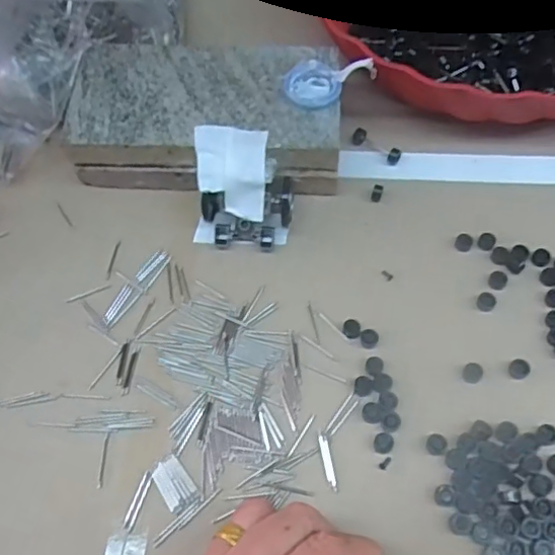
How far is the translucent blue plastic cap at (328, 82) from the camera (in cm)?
32.2
